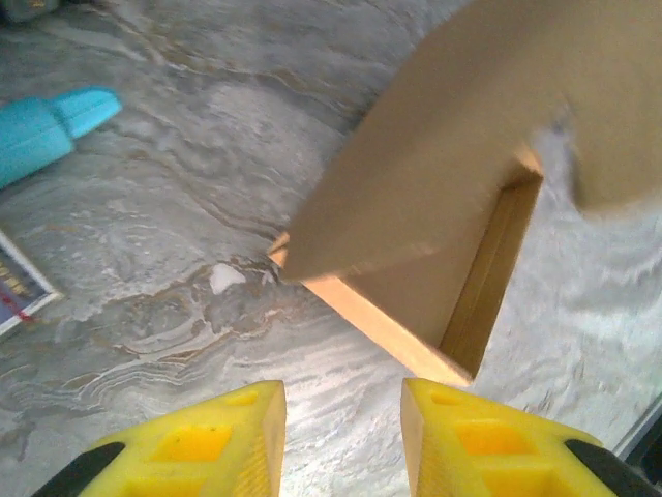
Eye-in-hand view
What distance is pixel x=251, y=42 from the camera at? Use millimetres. 291 mm.
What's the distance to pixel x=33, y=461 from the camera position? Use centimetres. 20.3 cm.
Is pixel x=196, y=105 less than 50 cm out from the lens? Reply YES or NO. YES.
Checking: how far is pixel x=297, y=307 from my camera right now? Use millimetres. 272 mm.
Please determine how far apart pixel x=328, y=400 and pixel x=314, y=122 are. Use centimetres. 19.7 cm.
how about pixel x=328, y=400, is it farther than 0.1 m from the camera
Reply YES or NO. YES.
